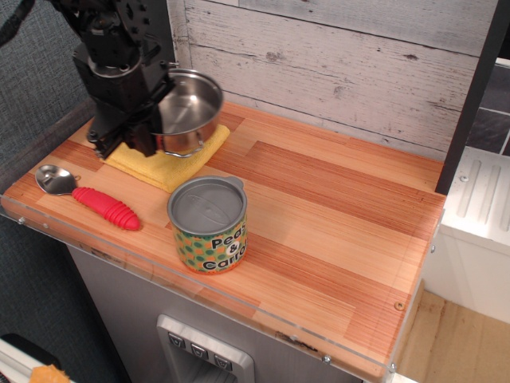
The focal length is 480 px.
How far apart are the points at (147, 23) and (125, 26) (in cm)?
4.4
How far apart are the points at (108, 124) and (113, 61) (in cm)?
5.7
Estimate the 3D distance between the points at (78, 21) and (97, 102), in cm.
7.6
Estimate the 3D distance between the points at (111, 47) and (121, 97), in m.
0.047
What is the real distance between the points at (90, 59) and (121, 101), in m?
0.040
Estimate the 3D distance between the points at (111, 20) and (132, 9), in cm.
1.7
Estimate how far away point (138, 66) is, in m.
0.375
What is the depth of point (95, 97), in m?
0.415
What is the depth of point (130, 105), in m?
0.402
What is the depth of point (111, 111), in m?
0.406
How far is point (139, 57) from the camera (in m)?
0.376
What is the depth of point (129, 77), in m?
0.385
